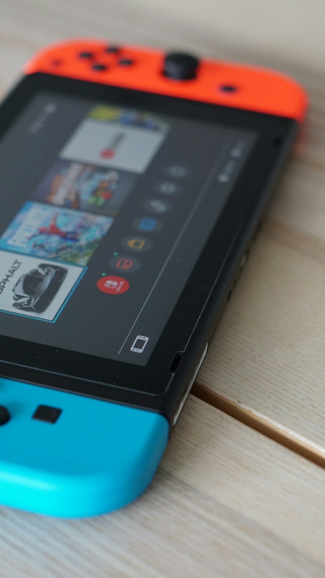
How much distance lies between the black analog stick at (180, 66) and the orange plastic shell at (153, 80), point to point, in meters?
0.011 meters.
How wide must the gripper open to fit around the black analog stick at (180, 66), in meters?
0.012 meters.
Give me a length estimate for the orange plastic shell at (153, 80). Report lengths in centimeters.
10.1 centimeters.
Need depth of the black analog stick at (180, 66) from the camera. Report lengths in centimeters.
32.4 centimeters.
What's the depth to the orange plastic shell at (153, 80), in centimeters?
32.6 centimeters.
